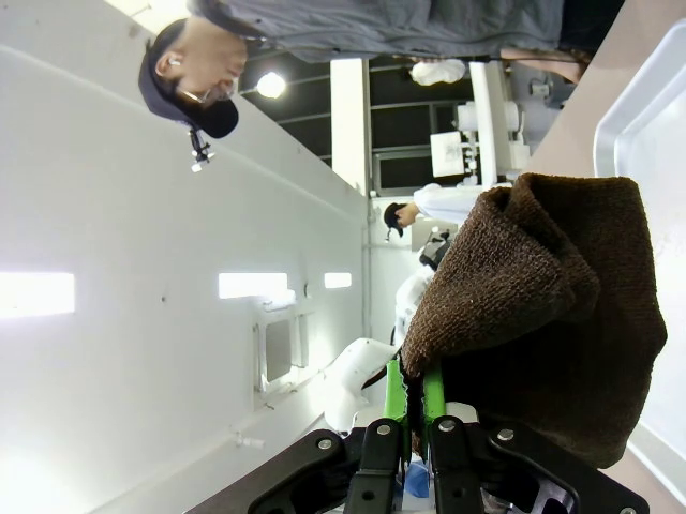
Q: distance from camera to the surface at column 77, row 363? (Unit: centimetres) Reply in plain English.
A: It's about 142.9 cm away.
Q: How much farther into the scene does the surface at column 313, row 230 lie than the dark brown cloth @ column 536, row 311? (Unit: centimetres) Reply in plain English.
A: The gap is 417.3 cm.
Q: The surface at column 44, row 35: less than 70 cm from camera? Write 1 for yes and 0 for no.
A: 0
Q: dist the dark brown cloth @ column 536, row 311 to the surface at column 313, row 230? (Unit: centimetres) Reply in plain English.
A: 420.8 cm or so.
